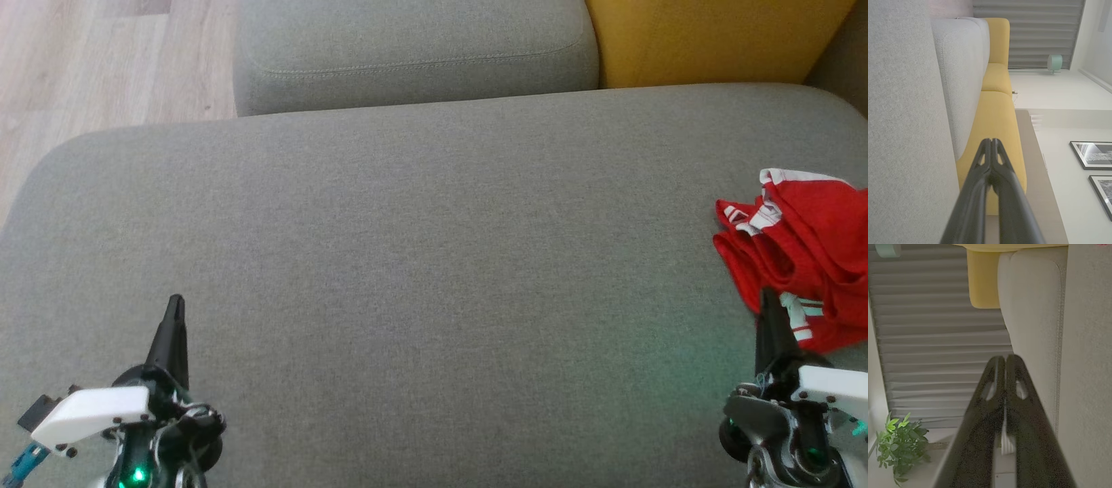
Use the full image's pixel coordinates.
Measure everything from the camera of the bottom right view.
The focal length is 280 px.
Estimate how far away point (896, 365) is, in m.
4.19
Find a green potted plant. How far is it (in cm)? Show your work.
Pixel: (901, 446)
Endpoints: (879, 465), (921, 427)
Size in pixels = sqrt((921 - 879)^2 + (465 - 427)^2) = 57 px
Actual size: about 74.4 cm
Distance = focal length * actual size / size in pixels = 280 * 74.4 / 57 = 365.5 cm
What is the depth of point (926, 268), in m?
3.80
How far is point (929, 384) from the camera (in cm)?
430.0
